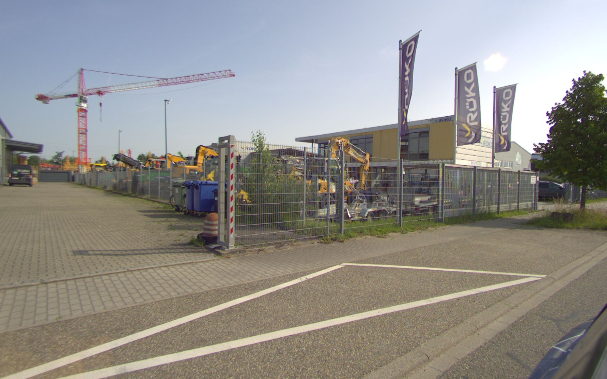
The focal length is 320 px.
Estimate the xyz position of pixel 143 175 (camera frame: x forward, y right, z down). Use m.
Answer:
(24.02, -11.89, -0.98)

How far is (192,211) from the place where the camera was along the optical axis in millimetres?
12536

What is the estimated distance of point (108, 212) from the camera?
42.7 ft

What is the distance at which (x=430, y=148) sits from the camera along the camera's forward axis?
34.0 meters

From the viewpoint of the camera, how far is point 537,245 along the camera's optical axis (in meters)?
7.91

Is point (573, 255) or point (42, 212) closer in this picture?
point (573, 255)

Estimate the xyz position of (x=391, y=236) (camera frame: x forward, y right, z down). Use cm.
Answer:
(839, 227, 115)

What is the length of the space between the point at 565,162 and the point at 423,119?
75.1 feet

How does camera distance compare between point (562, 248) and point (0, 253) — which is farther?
point (562, 248)

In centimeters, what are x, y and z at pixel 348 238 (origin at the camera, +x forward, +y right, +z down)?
(793, 109, 114)

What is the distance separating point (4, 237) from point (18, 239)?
0.63m

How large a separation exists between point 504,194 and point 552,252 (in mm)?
9162

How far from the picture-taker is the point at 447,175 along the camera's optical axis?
1199 centimetres

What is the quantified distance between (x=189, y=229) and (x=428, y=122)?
31.0m

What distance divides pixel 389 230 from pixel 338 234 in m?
1.92

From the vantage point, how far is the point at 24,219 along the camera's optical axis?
10361 mm

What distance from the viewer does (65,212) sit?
12.5 meters

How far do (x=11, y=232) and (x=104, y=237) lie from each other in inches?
93.7

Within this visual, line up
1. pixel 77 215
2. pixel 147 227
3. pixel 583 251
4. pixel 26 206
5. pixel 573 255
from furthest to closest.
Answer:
pixel 26 206 → pixel 77 215 → pixel 147 227 → pixel 583 251 → pixel 573 255

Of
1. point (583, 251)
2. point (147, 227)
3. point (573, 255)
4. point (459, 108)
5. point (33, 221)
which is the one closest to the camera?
point (573, 255)

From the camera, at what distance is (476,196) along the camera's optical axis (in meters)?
12.9

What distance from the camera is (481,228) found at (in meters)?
10.3
